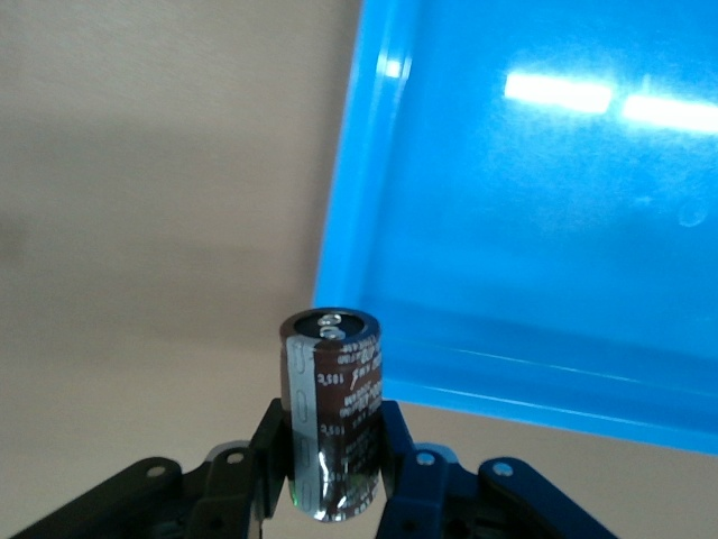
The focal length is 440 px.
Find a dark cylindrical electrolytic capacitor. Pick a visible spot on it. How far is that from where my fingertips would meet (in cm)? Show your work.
Where the fingertips would meet: pixel (335, 438), depth ≈ 16.4 cm
Dark cylindrical electrolytic capacitor: pixel (330, 345), depth ≈ 11.7 cm
Forward = object depth − fingertip depth = 11.7 − 16.4 = -4.7 cm
Right of the fingertips ≈ 0.2 cm
Down from the fingertips ≈ -4.3 cm
Distance = √(forward² + right² + down²) = √((-4.7)² + 0.2² + (-4.3)²) = 6.4 cm
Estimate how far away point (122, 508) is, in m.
0.097
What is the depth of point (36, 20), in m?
0.216
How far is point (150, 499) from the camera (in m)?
0.101
